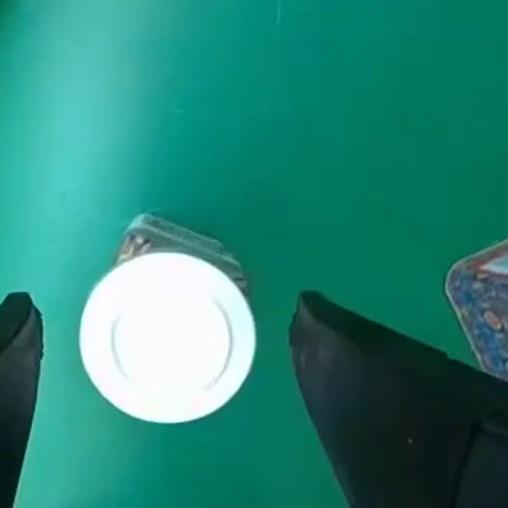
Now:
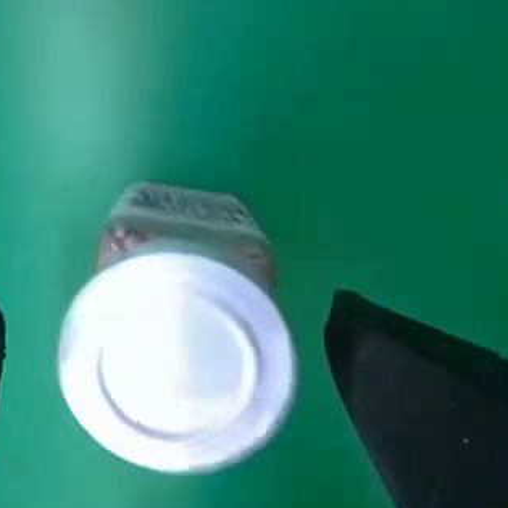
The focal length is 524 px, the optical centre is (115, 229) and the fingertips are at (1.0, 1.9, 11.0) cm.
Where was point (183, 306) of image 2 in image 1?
[188, 298]
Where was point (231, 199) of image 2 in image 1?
[217, 242]
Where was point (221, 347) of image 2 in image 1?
[211, 330]
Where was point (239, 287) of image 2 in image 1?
[227, 293]
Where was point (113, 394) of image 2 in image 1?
[120, 355]
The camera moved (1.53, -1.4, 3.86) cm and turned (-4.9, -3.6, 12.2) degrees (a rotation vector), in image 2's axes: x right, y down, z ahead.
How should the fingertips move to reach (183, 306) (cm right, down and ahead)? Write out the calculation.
Same point in image 1: (188, 298)
Lens distortion: small
Corrected for the turn = (188, 298) rotated by (4.9, 3.6, -12.2) degrees = (229, 233)
Parallax in y = 233 - 306 = -73 px
Pixels from centre = 233 - 229 = 4 px
Depth = (focal length * move down - pixels from centre * move ahead) / parallax = (524 * (-1.4) - 4 * 3.86) / (-73) = (-733.6 - 15.44) / (-73) = -749.04 / (-73) = 10.3 cm
Right of the camera = (x - centre x) * depth / focal length = (183 - 115) * 10.3 / 524 = 1.3 cm
Down from the camera = (y - centre y) * depth / focal length = (306 - 229) * 10.3 / 524 = 1.5 cm
From the fingertips = (right, down, depth) - fingertips = (1.3, 1.5, 10.3) - (1.0, 1.9, 11.0) = (0.3, -0.4, -0.7) cm
Would closing now pinch that exact spot? yes
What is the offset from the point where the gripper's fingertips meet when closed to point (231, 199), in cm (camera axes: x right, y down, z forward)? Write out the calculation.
Same point in image 1: (217, 242)
Lens distortion: small
Corrected for the turn = (217, 242) rotated by (4.9, 3.6, -12.2) degrees = (247, 172)
Parallax in y = 172 - 199 = -27 px
Pixels from centre = 172 - 229 = -57 px
Depth = (focal length * move down - pixels from centre * move ahead) / parallax = (524 * (-1.4) - (-57) * 3.86) / (-27) = (-733.6 - (-220.02)) / (-27) = -513.58 / (-27) = 19.0 cm
Right of the camera = (x - centre x) * depth / focal length = (231 - 115) * 19.0 / 524 = 4.2 cm
Down from the camera = (y - centre y) * depth / focal length = (199 - 229) * 19.0 / 524 = -1.1 cm
From the fingertips = (right, down, depth) - fingertips = (4.2, -1.1, 19.0) - (1.0, 1.9, 11.0) = (3.2, -3.0, 8.0) cm
Would closing now pinch that exact spot? no
